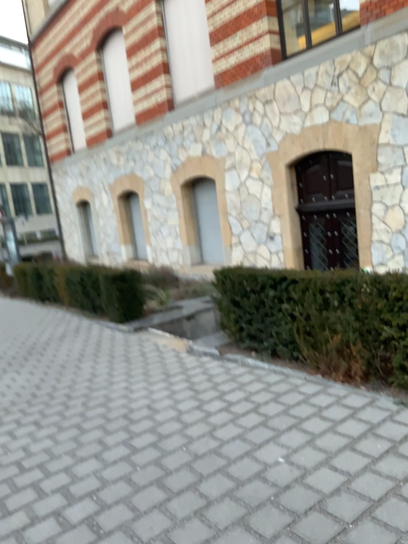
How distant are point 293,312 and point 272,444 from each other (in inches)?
57.6

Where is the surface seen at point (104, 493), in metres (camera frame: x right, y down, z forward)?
(-0.54, 1.24, 2.49)

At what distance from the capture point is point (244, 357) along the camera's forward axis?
4379 millimetres

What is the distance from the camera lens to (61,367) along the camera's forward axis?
179 inches

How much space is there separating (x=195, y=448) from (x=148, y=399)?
92 cm

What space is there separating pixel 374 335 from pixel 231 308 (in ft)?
5.27

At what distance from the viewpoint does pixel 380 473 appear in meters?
2.25

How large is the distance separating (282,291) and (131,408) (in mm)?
1578

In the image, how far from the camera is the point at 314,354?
12.3ft

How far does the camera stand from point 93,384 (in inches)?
160

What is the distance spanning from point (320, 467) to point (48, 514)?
143cm

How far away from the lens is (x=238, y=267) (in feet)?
14.7

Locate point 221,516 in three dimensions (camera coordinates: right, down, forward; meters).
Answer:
(0.08, 1.12, 2.05)

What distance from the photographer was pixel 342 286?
11.3ft

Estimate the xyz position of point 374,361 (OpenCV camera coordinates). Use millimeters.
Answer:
(1235, 688, 3293)

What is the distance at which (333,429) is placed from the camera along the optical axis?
2691mm

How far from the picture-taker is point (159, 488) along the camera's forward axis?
242cm
